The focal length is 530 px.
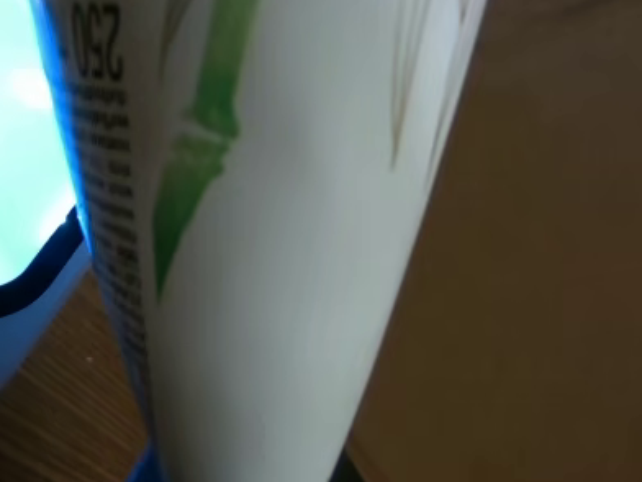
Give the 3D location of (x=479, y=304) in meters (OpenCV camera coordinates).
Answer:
(0.081, 0.033, 0.294)

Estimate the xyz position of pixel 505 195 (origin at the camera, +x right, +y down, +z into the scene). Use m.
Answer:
(0.079, -0.020, 0.245)

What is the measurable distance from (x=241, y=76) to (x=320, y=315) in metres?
0.028

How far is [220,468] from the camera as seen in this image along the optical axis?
0.208 ft

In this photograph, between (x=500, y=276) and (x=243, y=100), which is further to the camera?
(x=500, y=276)

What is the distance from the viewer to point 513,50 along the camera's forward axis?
0.202 metres

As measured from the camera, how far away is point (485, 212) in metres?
0.254

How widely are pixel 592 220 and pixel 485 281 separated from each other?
2.25 inches

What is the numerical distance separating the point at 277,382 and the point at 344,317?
11 mm

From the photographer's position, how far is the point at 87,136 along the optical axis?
0.187 ft

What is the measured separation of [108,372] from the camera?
0.659ft

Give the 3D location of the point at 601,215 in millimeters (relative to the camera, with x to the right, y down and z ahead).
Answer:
(118, -11, 243)

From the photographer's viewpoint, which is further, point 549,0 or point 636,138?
point 636,138

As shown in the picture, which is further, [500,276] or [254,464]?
[500,276]

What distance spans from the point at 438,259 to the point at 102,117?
9.45 inches

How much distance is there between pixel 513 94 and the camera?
8.41 inches

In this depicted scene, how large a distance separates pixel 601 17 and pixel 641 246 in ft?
0.351

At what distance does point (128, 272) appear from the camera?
0.196ft

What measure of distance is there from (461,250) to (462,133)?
0.214ft

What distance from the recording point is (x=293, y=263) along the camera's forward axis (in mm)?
58

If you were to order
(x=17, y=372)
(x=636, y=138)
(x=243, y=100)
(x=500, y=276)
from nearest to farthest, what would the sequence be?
(x=243, y=100), (x=17, y=372), (x=636, y=138), (x=500, y=276)

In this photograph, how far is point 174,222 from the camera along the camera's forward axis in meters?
0.056

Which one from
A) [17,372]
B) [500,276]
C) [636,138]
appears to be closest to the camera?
[17,372]
